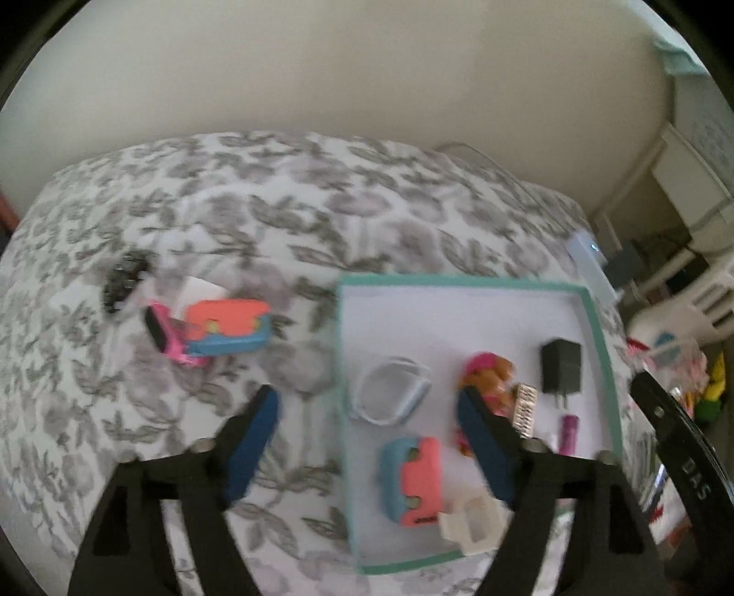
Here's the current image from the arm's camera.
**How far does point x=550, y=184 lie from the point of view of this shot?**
Approximately 40.6 cm.

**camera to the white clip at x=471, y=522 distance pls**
Somewhere near 15.9 cm.

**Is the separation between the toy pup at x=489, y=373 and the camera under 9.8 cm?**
No

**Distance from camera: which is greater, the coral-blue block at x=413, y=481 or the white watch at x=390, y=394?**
Probably the white watch.

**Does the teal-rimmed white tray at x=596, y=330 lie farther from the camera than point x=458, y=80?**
No

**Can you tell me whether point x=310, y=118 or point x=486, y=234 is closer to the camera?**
I'd say point x=486, y=234.

